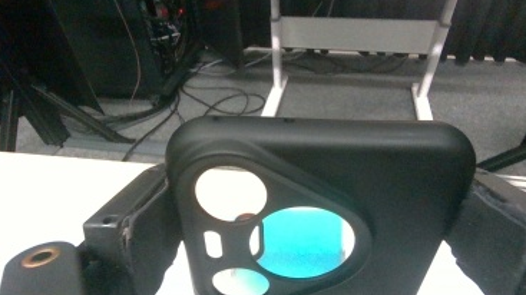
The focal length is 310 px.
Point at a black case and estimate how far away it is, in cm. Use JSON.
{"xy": [383, 172], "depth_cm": 7.5}
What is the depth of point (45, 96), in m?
1.30
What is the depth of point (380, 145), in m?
0.07
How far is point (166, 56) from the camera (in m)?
1.64
